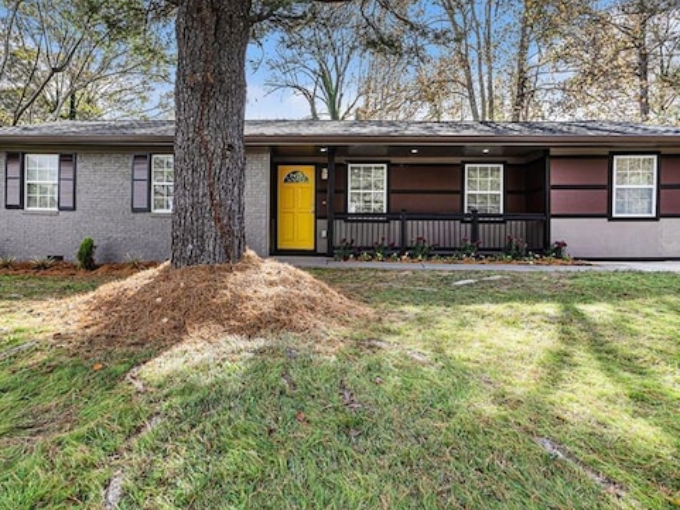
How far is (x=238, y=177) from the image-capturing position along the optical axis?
4.65 m

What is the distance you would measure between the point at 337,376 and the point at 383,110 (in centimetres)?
1775

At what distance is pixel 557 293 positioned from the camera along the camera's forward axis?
17.5 feet

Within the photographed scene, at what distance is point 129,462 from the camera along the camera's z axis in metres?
1.75

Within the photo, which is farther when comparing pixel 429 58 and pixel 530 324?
pixel 429 58

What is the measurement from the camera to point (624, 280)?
6.07m

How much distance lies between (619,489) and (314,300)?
2.91 m

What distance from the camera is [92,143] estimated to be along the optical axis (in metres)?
8.61

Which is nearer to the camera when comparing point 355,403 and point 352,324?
point 355,403

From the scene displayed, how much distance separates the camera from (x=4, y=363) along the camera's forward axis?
2664 millimetres

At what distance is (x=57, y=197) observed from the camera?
29.5ft

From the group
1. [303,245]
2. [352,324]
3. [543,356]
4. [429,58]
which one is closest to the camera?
[543,356]

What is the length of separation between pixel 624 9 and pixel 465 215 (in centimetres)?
981

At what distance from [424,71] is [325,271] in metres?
13.5

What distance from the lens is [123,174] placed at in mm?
8994

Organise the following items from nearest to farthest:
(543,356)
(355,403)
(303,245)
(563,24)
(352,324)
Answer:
(355,403), (543,356), (352,324), (303,245), (563,24)

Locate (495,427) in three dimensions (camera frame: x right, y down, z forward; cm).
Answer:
(81, 89, 207)

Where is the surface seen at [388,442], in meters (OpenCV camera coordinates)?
(0.23, 0.91, 1.93)

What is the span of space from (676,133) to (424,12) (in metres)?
9.52

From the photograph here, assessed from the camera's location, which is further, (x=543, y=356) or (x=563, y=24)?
(x=563, y=24)

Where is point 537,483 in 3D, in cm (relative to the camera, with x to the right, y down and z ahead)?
(83, 96, 169)

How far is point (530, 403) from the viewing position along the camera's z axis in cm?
235

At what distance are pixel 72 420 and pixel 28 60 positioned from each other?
20542 millimetres
